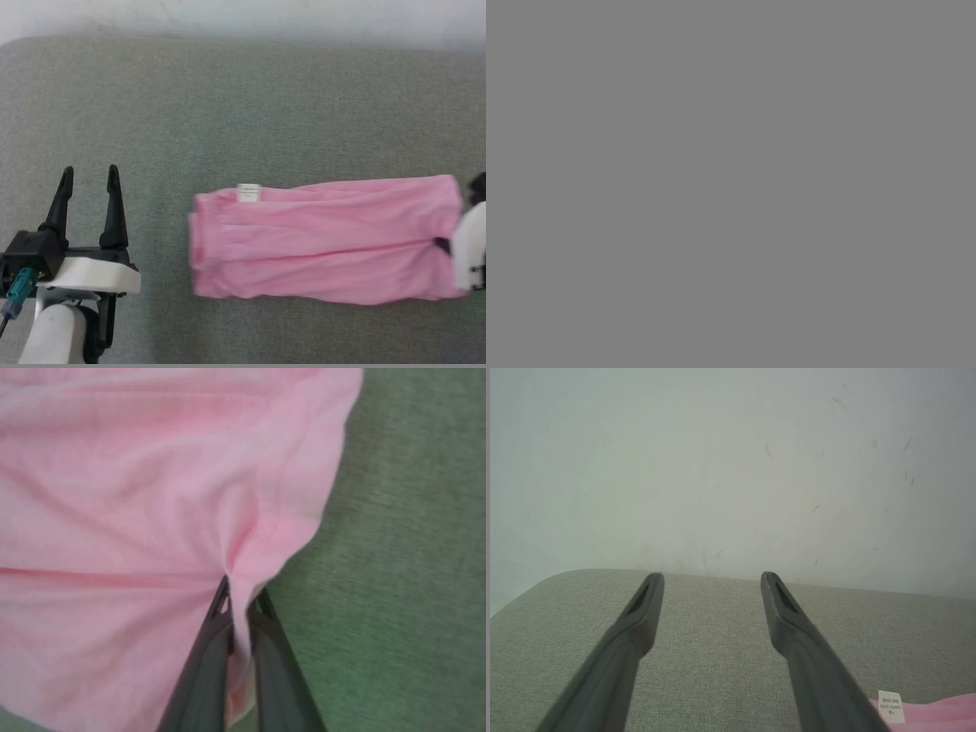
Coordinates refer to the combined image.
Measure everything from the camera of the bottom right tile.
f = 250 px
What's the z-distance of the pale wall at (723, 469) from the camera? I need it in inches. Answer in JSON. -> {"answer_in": 20.2}
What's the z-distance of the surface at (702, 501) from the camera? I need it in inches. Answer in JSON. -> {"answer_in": 21.4}
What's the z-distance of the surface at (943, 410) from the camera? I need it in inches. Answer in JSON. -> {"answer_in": 17.8}
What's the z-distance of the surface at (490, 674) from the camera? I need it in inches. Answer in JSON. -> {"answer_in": 9.7}
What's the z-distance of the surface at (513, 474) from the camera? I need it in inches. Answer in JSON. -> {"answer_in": 21.0}
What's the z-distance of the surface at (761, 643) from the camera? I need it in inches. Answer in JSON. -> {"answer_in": 11.9}
